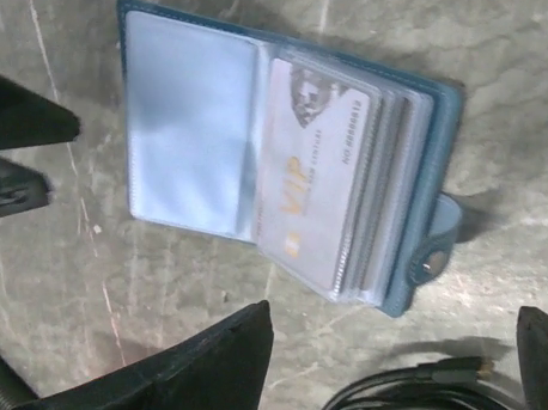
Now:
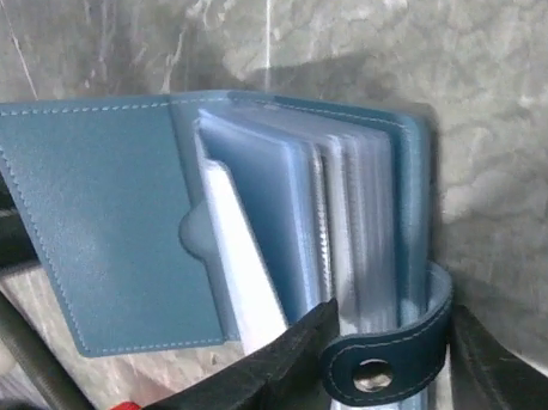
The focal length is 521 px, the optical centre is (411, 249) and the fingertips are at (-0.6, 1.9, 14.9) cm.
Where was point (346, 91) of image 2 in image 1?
[396, 24]
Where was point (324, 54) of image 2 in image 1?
out of view
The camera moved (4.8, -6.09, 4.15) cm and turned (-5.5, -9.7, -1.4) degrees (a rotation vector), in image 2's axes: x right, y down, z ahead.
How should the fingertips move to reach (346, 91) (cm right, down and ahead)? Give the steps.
In image 1: (396, 24)
Lens distortion: small
Without the rotation = (396, 24) rotated by (5.5, 9.7, 1.4) degrees = (493, -40)
Parallax in x = 493 - 346 = 147 px
Pixels from centre = 493 - 411 = 82 px
Depth = (focal length · move right - pixels from centre · move ahead) / parallax = (521 · 4.8 - 82 · 4.15) / 147 = (2500.8 - 340.3) / 147 = 2160.5 / 147 = 14.7 cm
Right of the camera = (x - centre x) · depth / focal length = (346 - 411) · 14.7 / 521 = -1.8 cm
Down from the camera = (y - centre y) · depth / focal length = (91 - 249) · 14.7 / 521 = -4.5 cm
Offset = (right, down, depth) - fingertips = (-1.8, -4.5, 14.7) - (-0.6, 1.9, 14.9) = (-1.2, -6.4, -0.2) cm
Between the fingers? no
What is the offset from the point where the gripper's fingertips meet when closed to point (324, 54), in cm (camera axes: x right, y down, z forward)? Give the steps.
In image 1: out of view, so can't triangulate
Depth ≈ 14.7 cm
Right of the camera = (x - centre x) · depth / focal length = (324 - 411) · 14.7 / 521 = -2.5 cm
Down from the camera = (y - centre y) · depth / focal length = (54 - 249) · 14.7 / 521 = -5.5 cm
Offset = (right, down, depth) - fingertips = (-2.5, -5.5, 14.7) - (-0.6, 1.9, 14.9) = (-1.9, -7.4, -0.2) cm
Between the fingers? no
